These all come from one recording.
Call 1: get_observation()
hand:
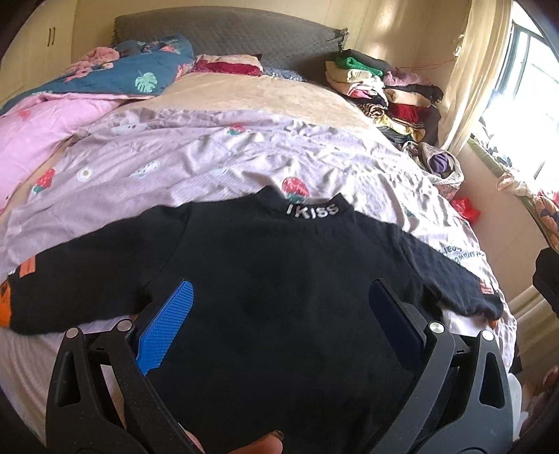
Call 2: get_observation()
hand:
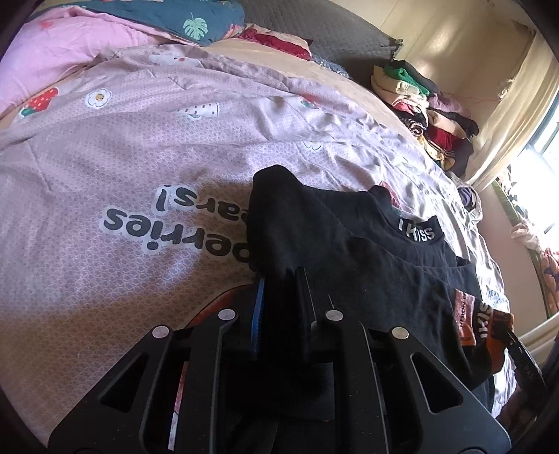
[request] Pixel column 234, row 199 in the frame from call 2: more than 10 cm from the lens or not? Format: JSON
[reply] {"value": true}
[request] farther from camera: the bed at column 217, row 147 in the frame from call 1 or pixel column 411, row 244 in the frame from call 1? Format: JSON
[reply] {"value": "bed at column 217, row 147 in the frame from call 1"}
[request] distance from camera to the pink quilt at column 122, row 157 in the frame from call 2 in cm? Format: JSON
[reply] {"value_cm": 13.7}
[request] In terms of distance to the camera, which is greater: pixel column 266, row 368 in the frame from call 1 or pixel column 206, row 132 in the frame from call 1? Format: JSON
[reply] {"value": "pixel column 206, row 132 in the frame from call 1"}
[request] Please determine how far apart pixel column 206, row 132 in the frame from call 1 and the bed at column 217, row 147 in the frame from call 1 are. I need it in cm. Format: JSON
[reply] {"value_cm": 7.1}
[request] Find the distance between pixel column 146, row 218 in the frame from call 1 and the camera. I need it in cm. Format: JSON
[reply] {"value_cm": 24.9}
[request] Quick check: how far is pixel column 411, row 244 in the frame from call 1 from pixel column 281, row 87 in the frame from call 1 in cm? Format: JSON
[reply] {"value_cm": 114.5}
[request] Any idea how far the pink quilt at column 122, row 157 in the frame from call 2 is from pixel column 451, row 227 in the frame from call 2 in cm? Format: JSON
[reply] {"value_cm": 54.5}
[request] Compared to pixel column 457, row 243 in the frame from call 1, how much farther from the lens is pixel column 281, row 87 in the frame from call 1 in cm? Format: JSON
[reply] {"value_cm": 69.1}
